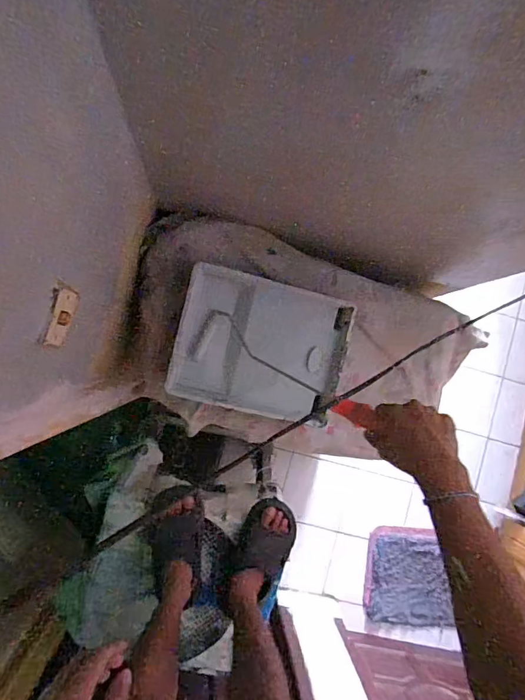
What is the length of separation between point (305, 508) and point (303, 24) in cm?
171.4

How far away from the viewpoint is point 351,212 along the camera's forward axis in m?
0.921

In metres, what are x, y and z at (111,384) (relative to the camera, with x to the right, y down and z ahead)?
(-0.321, 0.073, 0.973)

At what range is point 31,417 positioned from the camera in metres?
0.637

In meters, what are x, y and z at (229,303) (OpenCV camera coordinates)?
(-0.069, -0.097, 0.952)

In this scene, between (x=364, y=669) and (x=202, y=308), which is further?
(x=364, y=669)

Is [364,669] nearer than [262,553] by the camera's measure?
No

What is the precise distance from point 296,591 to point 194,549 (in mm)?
1135

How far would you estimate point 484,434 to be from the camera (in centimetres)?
200.5

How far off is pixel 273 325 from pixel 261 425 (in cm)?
21.8

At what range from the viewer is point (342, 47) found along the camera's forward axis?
0.799m

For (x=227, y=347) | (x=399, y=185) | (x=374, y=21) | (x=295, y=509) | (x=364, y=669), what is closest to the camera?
(x=374, y=21)

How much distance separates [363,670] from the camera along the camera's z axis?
5.330ft

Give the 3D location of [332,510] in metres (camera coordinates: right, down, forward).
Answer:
(0.302, 0.692, 1.966)

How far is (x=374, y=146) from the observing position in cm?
86.3

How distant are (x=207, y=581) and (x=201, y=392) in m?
0.415

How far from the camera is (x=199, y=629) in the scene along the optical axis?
3.119 feet

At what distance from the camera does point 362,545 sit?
194.4 cm

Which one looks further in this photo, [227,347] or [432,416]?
[227,347]

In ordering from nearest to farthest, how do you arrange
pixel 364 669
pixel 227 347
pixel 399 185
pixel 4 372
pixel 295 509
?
pixel 4 372, pixel 399 185, pixel 227 347, pixel 364 669, pixel 295 509

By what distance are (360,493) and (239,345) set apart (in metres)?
1.262

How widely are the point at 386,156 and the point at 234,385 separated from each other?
0.535m

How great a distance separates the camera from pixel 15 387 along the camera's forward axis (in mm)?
555
